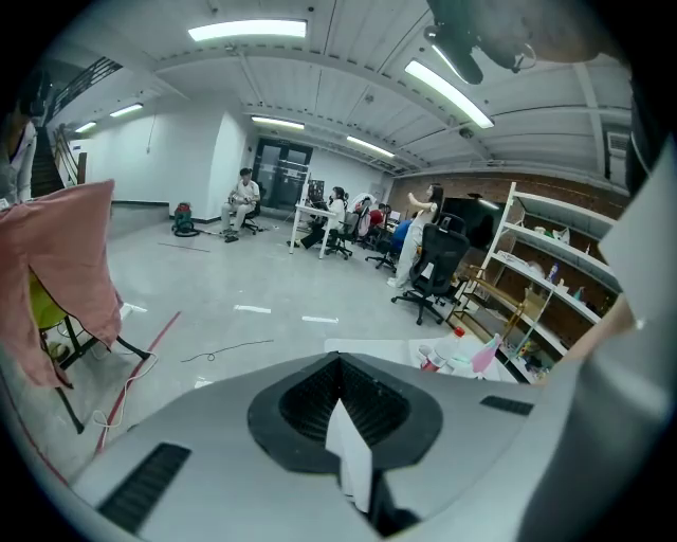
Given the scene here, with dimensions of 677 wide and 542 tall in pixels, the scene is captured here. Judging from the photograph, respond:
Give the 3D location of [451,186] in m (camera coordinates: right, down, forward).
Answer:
(2.556, -1.951, 2.806)

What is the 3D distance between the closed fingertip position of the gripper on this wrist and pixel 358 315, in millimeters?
1409

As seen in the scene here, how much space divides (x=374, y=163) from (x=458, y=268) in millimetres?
3963

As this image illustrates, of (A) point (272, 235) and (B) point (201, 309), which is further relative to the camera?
(A) point (272, 235)

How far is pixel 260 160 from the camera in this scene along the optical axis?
13.701 feet

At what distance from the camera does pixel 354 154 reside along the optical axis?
13.703ft

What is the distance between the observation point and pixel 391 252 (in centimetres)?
300.2

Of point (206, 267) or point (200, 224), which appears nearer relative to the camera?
point (206, 267)

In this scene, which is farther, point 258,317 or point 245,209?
point 245,209

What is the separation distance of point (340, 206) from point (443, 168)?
112.08 inches

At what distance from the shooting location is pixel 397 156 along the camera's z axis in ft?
11.258

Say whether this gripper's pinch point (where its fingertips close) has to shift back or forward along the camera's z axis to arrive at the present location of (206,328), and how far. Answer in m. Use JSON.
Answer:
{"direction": "forward", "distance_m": 0.743}

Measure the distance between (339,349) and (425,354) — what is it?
35.9cm

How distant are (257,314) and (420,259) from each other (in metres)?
1.691

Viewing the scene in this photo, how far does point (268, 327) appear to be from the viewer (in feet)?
3.443

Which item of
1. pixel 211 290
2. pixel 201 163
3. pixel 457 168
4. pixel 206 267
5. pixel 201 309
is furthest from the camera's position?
pixel 457 168

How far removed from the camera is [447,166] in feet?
9.357

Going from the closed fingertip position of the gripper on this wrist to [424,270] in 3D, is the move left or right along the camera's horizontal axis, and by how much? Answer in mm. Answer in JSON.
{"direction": "right", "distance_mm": 927}

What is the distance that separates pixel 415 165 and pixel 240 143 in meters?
4.669

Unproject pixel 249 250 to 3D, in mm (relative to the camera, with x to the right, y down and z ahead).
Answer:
(-1251, -363, 2155)

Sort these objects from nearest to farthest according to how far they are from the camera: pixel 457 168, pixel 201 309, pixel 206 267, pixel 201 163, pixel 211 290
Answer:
1. pixel 201 309
2. pixel 211 290
3. pixel 206 267
4. pixel 201 163
5. pixel 457 168

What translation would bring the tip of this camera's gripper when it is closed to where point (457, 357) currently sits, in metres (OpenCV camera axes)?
(0.491, 0.282, 0.406)

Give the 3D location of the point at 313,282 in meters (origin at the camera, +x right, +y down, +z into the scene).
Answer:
(-0.247, 0.080, 1.829)

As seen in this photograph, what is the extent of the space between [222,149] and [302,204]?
98.42 inches

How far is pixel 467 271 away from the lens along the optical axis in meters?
2.361

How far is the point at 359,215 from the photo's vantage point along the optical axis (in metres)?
2.671

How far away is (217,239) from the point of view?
7.194 ft
